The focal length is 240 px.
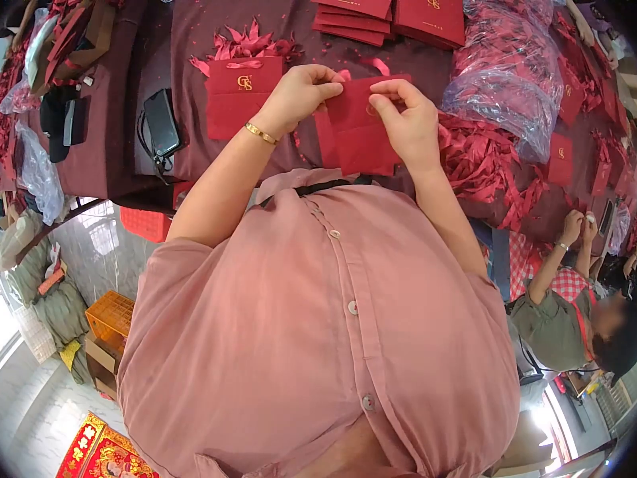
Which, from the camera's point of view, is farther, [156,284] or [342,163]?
[342,163]

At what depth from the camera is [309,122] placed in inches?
17.83

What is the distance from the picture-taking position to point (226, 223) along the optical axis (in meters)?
0.276

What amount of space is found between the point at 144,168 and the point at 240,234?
1.539ft

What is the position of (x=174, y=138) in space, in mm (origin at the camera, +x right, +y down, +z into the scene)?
(-321, -226, 442)

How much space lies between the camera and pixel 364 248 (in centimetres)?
21.9

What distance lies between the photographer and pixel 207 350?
6.01 inches

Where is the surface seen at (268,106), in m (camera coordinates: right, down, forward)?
(-0.055, -0.151, 0.245)

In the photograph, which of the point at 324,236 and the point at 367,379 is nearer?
the point at 367,379

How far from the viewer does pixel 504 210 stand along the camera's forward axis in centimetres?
48.9

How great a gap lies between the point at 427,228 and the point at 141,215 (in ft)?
3.623

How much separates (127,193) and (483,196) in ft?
3.051

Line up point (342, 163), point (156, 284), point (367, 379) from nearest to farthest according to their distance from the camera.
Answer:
point (367, 379)
point (156, 284)
point (342, 163)

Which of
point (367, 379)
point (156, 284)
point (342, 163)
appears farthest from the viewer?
point (342, 163)

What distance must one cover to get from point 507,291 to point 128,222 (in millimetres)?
1684

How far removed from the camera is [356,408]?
5.06 inches

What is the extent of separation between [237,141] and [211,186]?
61 mm

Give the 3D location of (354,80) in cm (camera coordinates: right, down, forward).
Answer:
(5.3, -22.1, 28.5)

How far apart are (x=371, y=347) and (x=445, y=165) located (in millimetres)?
429

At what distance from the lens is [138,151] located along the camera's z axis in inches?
18.46

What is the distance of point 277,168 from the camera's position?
481 millimetres

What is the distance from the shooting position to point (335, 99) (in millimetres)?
293
